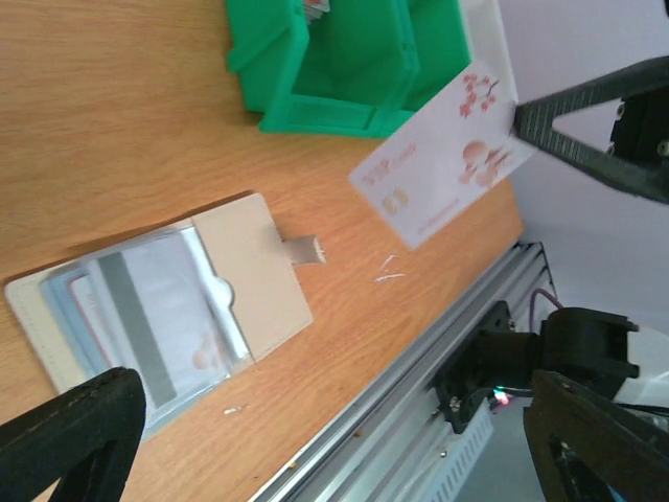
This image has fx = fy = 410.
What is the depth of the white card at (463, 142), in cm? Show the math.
True span ≈ 8.3 cm
Edges: (381, 215), (512, 99)
Span in pixels = √((512 − 381)² + (215 − 99)²) = 175 px
Distance = focal length × true span ÷ span in pixels = 410 × 8.3 ÷ 175 = 19.4 cm
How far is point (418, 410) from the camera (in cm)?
39.6
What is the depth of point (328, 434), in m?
0.32
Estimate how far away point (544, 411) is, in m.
0.09
